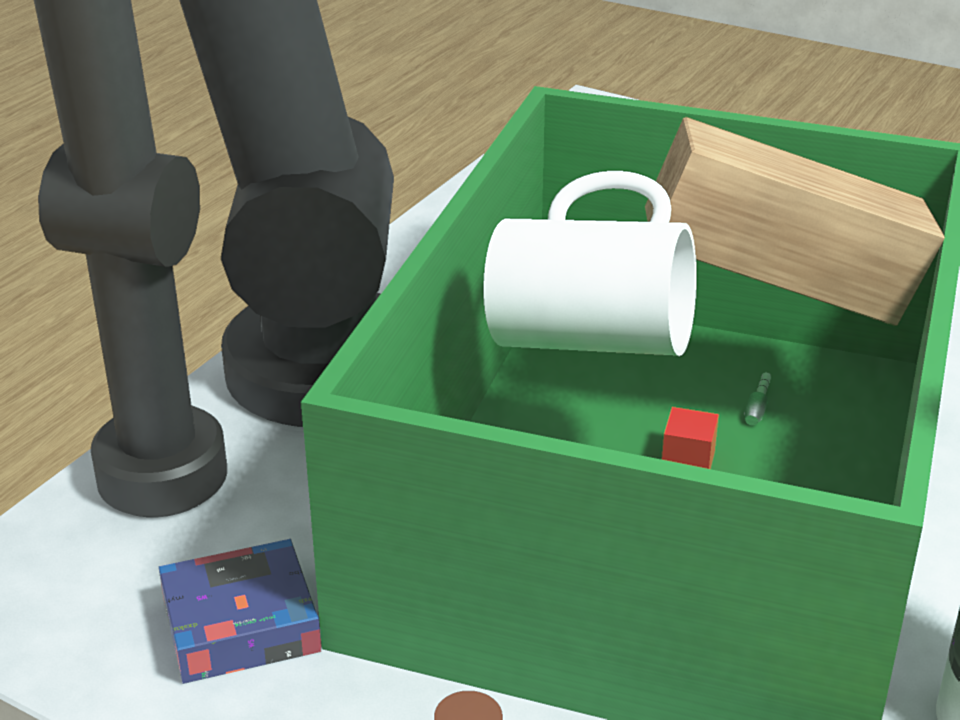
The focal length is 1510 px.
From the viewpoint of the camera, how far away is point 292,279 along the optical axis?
959mm

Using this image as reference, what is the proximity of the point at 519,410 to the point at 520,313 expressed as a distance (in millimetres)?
186

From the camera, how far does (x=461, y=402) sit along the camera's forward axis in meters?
0.99

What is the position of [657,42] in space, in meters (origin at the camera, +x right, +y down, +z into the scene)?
(0.385, -0.688, 3.279)

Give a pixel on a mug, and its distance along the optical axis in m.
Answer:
[593,277], 0.831 m

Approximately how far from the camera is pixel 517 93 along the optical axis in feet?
10.04

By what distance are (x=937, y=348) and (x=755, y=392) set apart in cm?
24.2

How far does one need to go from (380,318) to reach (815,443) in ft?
1.11

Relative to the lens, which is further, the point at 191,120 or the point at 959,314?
the point at 191,120

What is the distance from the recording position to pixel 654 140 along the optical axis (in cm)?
104.3

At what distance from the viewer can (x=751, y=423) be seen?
100.6 cm

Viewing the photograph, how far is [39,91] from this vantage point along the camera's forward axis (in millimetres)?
3073

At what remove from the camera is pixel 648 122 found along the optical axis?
1.04 metres

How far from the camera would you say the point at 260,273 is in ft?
3.14

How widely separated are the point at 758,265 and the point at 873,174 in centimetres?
16.2

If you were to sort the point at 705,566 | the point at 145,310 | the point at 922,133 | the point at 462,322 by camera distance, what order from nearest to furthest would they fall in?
the point at 705,566, the point at 145,310, the point at 462,322, the point at 922,133

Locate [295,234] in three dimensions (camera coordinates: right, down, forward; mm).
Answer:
(-115, -78, 940)

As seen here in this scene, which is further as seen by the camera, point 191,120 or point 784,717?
point 191,120
